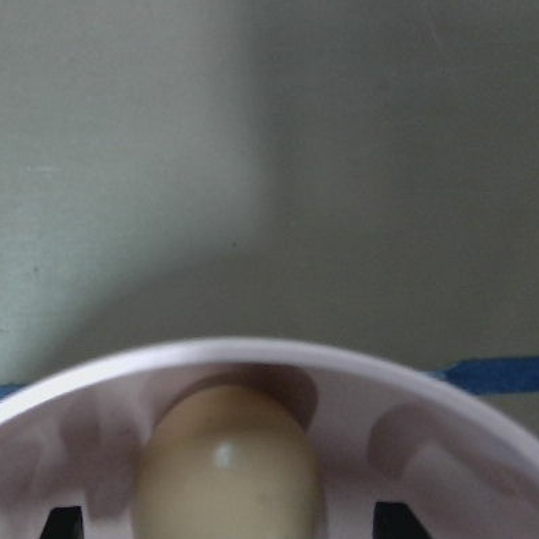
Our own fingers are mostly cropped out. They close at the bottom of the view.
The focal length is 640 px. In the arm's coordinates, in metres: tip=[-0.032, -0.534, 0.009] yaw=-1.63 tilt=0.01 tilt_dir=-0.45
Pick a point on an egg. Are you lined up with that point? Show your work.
Egg: pixel (225, 506)
Spot straight below the gripper: (225, 535)
Gap right in the image ≈ -0.002 m
Gap up in the image ≈ 0.017 m
Image right, in the arm's axes = (cos(yaw), sin(yaw)) = (cos(-1.63), sin(-1.63)) = (-0.059, -0.998)
Image up, in the arm's axes = (-sin(yaw), cos(yaw)) = (0.998, -0.059)
Move = gap right × image right + gap up × image up = -0.002 × (-0.059, -0.998) + 0.017 × (0.998, -0.059) = (0.017, 0.001) m
Goal = tip + move = (-0.032, -0.534) + (0.017, 0.001) = (-0.015, -0.533) m
Distance to move = √(0.017² + 0.001²) = 0.017 m
Lined up (within 0.02 m)? 0.017 < 0.02, so yes
